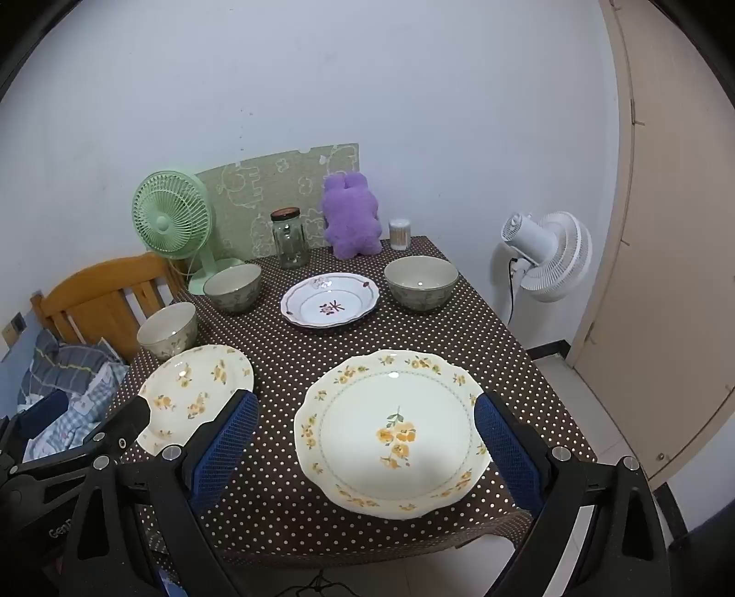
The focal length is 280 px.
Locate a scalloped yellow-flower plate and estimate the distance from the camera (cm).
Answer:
(390, 432), 29.2 cm

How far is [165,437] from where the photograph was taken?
268 mm

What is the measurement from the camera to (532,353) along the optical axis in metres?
1.231

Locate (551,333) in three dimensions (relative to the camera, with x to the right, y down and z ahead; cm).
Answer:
(91.5, 9.7, 117.8)

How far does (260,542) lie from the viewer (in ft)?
0.635

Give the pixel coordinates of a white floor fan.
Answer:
(547, 257)

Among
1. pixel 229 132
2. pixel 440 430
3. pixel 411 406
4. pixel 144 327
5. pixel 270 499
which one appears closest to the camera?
pixel 270 499

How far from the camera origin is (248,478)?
0.254 meters

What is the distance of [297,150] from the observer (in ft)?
2.030

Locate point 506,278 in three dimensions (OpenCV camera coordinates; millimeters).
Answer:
(517, -128, 941)

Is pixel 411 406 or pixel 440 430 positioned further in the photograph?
pixel 411 406

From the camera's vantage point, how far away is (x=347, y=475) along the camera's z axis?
0.817 ft

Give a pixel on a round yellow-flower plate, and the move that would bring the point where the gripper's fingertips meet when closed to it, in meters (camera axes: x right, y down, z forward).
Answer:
[192, 390], offset (-0.259, 0.078, 0.225)

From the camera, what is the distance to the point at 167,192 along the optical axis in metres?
0.422

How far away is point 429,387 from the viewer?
1.084 feet

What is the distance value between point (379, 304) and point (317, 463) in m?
0.319

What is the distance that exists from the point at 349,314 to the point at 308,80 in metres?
0.587

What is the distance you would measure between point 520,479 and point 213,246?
84.6 centimetres

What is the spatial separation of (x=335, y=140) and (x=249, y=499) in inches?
29.24

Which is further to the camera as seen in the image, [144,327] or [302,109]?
[302,109]

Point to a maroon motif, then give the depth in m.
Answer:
(329,307), 0.505 m

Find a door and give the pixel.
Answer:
(665,275)
